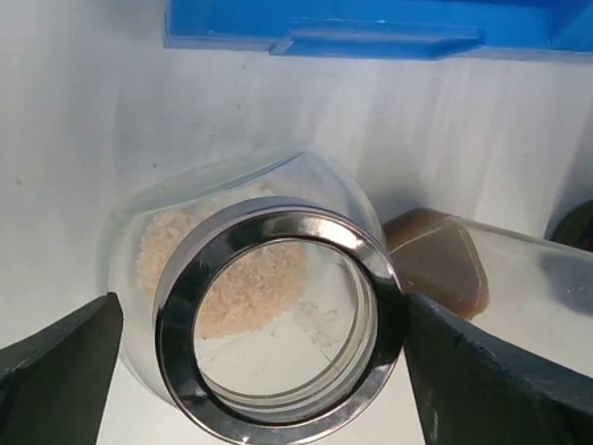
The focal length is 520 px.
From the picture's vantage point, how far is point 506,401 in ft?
0.277

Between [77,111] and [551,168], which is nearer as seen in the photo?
[77,111]

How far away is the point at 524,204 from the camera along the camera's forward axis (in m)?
0.277

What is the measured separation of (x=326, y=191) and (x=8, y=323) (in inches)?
5.89

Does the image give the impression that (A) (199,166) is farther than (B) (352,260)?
Yes

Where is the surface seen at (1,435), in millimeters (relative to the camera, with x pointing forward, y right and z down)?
(81, -49, 35)

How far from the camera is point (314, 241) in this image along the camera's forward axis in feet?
0.424

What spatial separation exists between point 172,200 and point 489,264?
13.5 cm

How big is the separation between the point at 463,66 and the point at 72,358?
0.219 meters

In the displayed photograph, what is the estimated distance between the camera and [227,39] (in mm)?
177

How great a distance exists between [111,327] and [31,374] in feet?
0.159

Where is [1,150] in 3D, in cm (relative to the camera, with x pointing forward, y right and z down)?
(20.1, -11.8, -2.9)

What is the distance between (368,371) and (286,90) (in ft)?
0.446

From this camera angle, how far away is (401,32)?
0.610ft

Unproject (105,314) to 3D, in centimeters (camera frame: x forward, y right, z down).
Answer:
(13.5, -5.1, 2.5)

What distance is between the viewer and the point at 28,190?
206mm

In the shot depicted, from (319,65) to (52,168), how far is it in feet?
0.401

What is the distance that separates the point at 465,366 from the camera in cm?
10.1

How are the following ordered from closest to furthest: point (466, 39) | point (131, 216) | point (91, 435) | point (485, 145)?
point (91, 435)
point (466, 39)
point (131, 216)
point (485, 145)

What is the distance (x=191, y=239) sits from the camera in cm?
12.8

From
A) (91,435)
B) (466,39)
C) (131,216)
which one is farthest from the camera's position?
(131,216)

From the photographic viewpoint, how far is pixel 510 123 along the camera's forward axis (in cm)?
26.6

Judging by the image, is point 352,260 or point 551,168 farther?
point 551,168
